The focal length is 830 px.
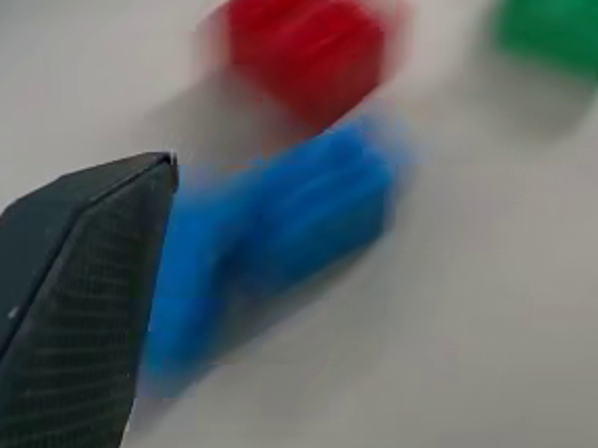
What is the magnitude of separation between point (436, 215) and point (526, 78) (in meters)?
0.048

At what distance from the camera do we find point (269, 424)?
152mm

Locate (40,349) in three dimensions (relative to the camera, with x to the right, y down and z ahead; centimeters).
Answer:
(-2.0, 1.0, 6.9)

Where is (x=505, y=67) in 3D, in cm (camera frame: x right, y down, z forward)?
(5.1, -3.9, 19.8)

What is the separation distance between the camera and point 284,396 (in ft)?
0.508

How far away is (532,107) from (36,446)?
0.150 m

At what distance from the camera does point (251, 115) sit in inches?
7.71

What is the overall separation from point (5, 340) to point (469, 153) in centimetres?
13.5

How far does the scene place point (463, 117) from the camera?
0.190m

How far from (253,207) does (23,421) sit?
0.093 meters

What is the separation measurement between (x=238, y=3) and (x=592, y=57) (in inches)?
3.37

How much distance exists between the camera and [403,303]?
0.538 feet

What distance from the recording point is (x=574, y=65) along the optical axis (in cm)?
19.5

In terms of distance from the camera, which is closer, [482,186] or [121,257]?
[121,257]

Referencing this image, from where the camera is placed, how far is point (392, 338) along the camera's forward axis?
0.524 ft

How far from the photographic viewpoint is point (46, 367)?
0.071 meters

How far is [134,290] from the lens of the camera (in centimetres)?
9.1

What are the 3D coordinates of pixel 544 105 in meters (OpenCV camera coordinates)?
(0.059, -0.028, 0.191)

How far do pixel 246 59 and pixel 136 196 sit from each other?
0.340 feet
